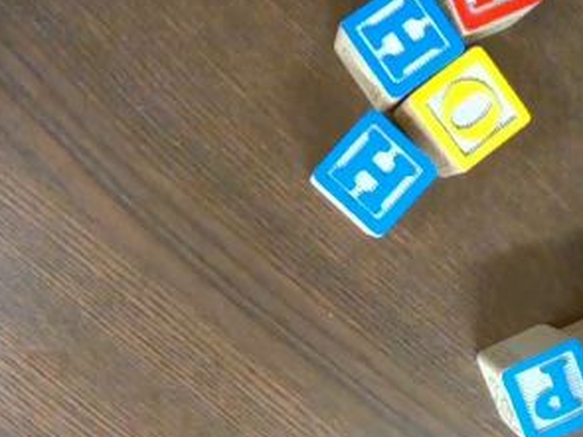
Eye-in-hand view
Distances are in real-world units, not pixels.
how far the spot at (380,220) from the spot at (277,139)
I get 5.3 cm.
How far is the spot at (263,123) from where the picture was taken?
Depth: 23.5 cm.
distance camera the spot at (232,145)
That's 23.5 cm.
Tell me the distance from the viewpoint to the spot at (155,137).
Somewhere near 23.5 cm.
